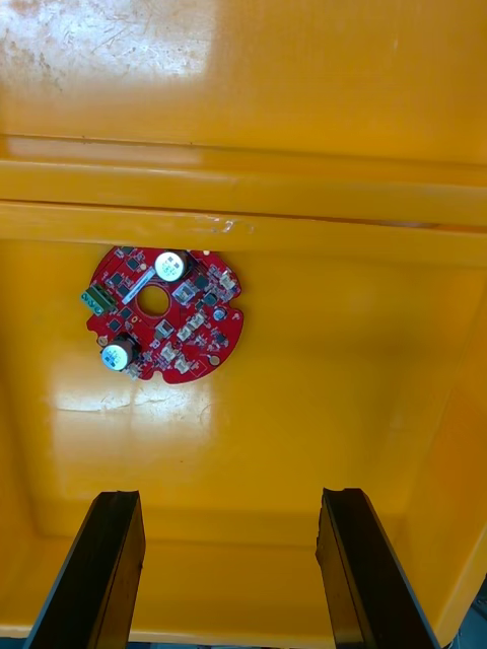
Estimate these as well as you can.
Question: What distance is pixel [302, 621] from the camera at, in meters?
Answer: 0.284 m

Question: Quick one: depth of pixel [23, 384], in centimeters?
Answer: 26.7 cm

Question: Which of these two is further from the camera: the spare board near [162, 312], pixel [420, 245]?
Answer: The spare board near [162, 312]

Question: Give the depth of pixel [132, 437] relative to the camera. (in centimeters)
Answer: 28.5 cm

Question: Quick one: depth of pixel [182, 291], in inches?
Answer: 8.9 in

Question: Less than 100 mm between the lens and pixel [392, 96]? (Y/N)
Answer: N

